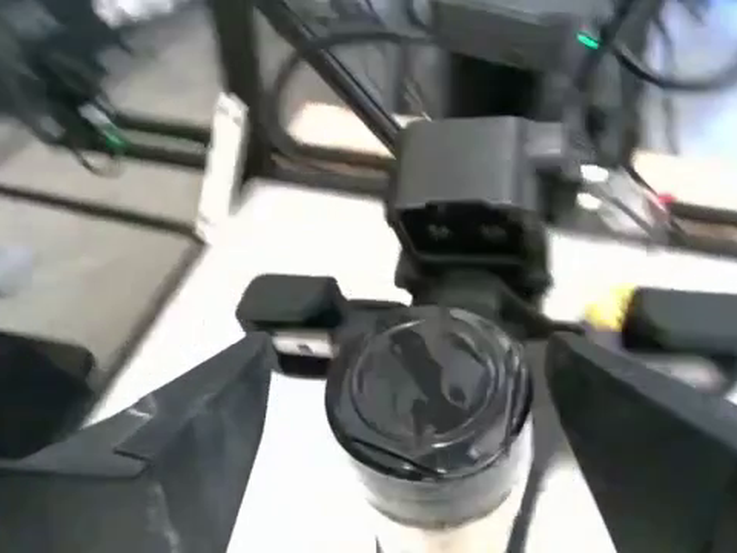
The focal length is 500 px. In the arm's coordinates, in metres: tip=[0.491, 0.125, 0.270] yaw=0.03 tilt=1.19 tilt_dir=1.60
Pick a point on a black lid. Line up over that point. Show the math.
Black lid: at (426, 384)
Where the gripper would land: (419, 389)
Error right in the image ~ 0.001 m
Error up in the image ~ 0.001 m
Image right, in the arm's axes = (cos(yaw), sin(yaw)) = (cos(0.03), sin(0.03)) = (1.000, 0.030)
Image up, in the arm's axes = (-sin(yaw), cos(yaw)) = (-0.030, 1.000)
Move = error right * image right + error up * image up = 0.001 * (1.000, 0.030) + 0.001 * (-0.030, 1.000) = (0.001, 0.001) m
New position = tip + move = (0.491, 0.125) + (0.001, 0.001) = (0.492, 0.126) m
Length of the move = sqrt(0.001**2 + 0.001**2) = 0.001 m
Lined up before the move (within 0.02 m)? 0.001 < 0.02, so yes
